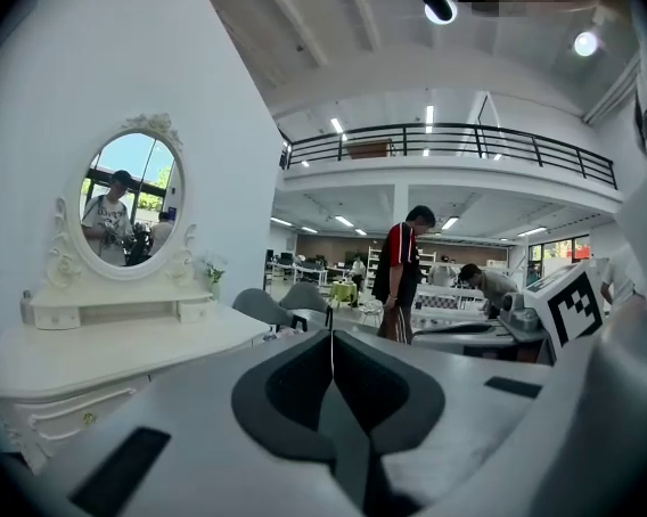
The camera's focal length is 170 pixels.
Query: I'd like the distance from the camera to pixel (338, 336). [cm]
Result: I'd estimate 10.1 centimeters.
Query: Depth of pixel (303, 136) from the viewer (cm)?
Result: Roughly 481.9 centimeters.
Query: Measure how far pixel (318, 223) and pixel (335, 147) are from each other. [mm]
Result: Roughly 2476 millimeters in a straight line.
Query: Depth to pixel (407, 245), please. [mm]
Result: 1350 millimeters or so.
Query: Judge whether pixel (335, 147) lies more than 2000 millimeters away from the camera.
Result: yes
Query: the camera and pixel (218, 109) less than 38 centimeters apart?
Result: no
